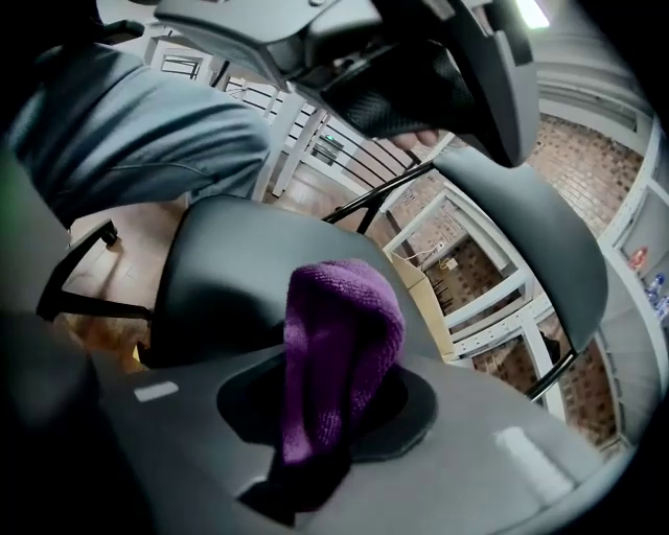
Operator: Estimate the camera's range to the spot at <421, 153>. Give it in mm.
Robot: It's roughly 2100mm from the lens.
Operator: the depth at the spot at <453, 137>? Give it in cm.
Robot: 144.0cm, roughly.
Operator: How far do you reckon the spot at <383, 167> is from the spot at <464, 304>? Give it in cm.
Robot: About 211.0cm, straight-line.
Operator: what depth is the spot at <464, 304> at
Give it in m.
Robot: Estimated at 1.014m.
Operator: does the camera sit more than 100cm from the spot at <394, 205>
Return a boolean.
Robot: true
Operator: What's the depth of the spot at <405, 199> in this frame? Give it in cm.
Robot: 215.3cm or so.
